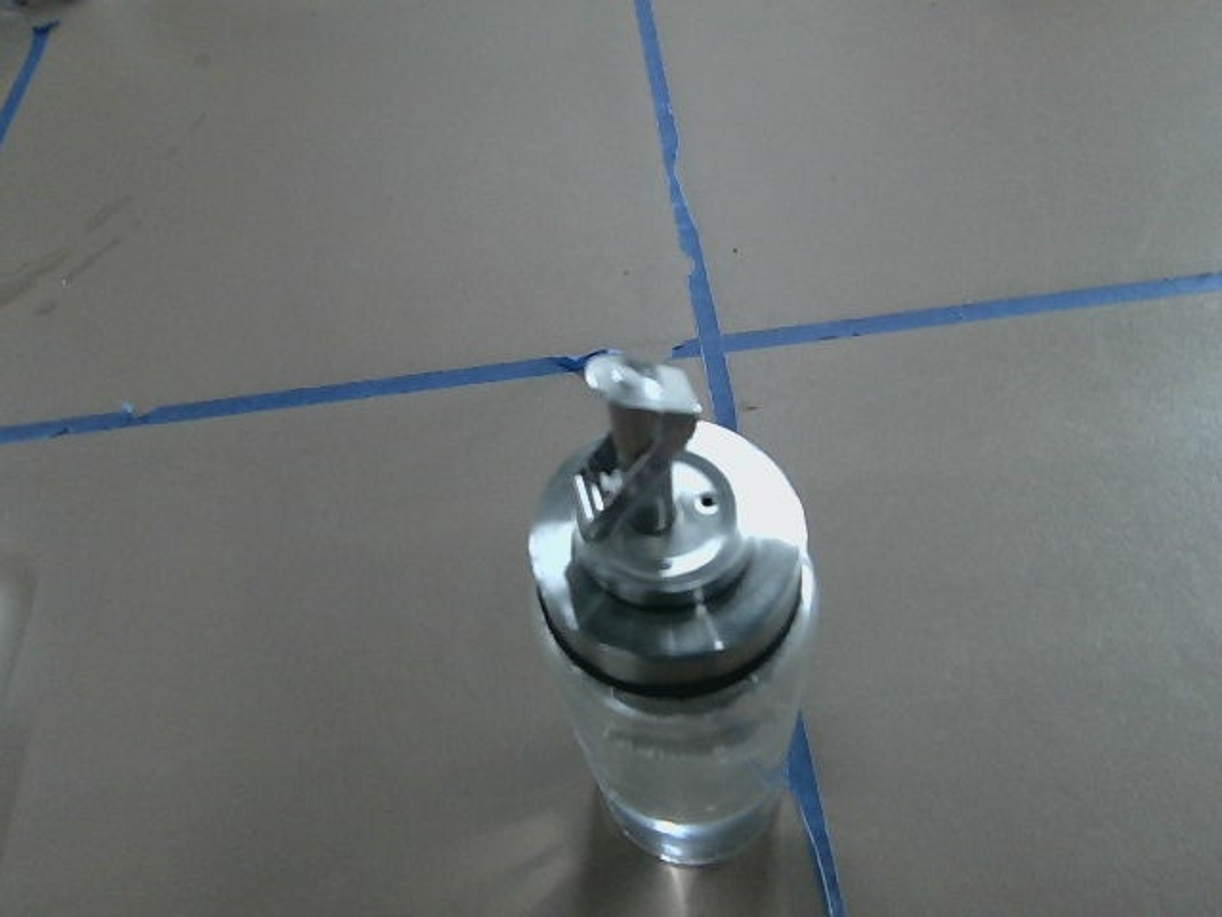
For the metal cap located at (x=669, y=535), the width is 5.0 cm.
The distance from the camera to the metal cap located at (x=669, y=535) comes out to 15.4 cm.
